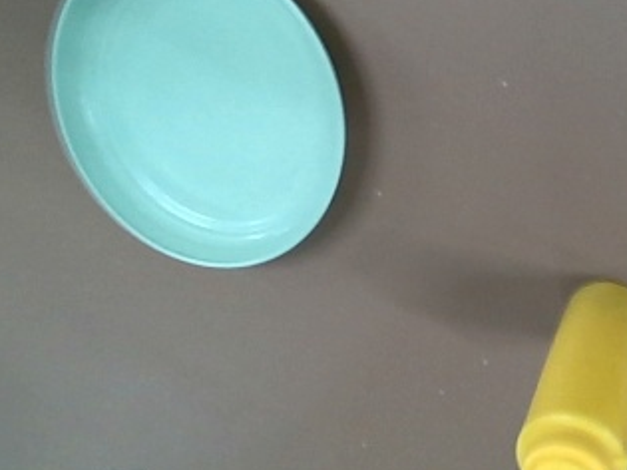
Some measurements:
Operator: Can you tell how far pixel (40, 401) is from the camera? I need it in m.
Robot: 0.680 meters
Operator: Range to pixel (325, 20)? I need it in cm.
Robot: 43.6 centimeters
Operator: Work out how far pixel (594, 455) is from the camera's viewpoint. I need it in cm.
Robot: 30.1 centimeters
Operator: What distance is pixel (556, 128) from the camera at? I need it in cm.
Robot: 39.8 centimeters
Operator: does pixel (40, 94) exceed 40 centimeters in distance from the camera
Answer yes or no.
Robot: yes
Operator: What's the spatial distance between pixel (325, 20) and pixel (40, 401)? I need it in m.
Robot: 0.423 meters
